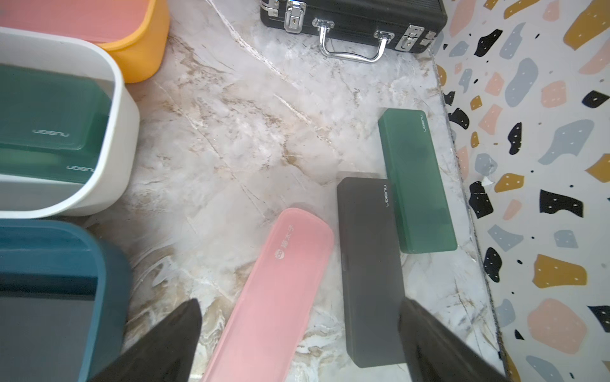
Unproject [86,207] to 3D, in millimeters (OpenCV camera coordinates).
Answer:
(-195, 15, 194)

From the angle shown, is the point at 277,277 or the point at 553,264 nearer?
the point at 277,277

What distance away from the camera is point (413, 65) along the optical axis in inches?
15.36

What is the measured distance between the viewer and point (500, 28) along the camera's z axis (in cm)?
35.0

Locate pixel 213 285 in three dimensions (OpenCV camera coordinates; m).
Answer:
(-0.096, 0.099, 0.238)

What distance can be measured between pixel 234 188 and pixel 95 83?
16.5 centimetres

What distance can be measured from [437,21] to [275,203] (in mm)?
372

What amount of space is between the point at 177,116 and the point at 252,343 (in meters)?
0.27

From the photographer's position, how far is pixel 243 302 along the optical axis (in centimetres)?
22.5

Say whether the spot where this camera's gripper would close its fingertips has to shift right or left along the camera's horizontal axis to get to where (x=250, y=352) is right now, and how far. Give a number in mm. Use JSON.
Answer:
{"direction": "left", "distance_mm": 50}

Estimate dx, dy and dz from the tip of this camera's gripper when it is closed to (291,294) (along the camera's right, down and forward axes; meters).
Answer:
(-0.011, 0.058, 0.142)

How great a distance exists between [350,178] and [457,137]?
11.42 inches

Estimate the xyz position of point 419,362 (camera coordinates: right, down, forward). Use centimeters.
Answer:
(4.7, 6.3, 8.4)

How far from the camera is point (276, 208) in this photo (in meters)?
0.27

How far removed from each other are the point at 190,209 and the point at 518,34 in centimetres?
52.9

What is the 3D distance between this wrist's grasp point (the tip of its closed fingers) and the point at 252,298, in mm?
154

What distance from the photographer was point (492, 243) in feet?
1.15

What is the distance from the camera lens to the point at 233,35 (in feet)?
1.08

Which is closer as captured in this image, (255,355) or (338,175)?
(255,355)

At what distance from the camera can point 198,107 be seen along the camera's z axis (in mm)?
287

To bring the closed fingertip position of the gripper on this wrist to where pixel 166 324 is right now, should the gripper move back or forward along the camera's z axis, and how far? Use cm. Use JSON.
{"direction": "back", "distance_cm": 1.9}

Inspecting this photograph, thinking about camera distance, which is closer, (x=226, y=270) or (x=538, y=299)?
(x=226, y=270)

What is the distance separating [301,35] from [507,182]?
39.7 centimetres

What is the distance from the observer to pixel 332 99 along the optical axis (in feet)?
1.10

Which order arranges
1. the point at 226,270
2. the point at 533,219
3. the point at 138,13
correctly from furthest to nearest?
1. the point at 533,219
2. the point at 138,13
3. the point at 226,270

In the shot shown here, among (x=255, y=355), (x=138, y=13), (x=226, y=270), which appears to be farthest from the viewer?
(x=138, y=13)

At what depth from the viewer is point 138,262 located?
0.749 ft
